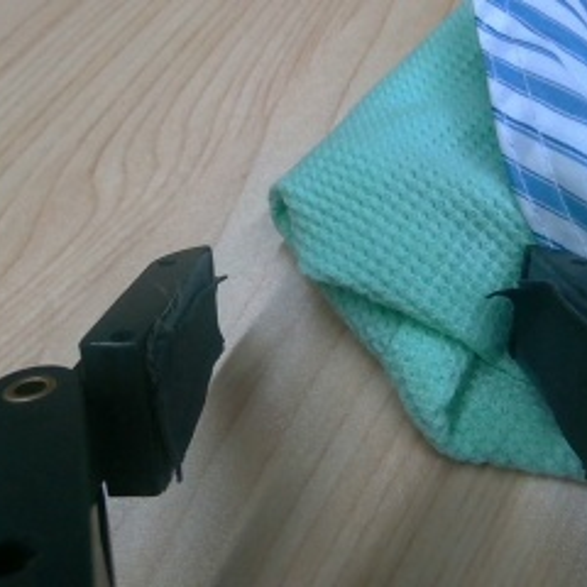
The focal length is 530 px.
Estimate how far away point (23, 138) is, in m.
0.137
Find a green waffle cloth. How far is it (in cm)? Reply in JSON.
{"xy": [399, 223], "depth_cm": 9.8}
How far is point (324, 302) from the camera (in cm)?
11.4
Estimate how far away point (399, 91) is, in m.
0.102
